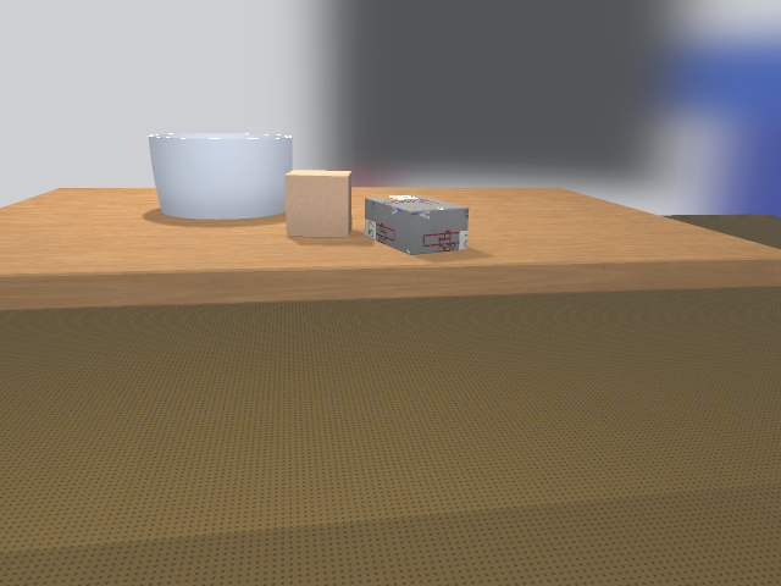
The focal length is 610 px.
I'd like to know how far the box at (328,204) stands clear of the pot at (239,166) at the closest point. 80 millimetres.
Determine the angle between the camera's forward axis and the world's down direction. 74°.
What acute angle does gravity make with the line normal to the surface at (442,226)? 90°.
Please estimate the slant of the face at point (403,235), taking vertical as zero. 0°.
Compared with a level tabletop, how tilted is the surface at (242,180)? 86°.
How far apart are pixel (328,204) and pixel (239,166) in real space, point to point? 154 millimetres.
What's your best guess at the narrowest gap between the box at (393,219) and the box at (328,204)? 16 millimetres.
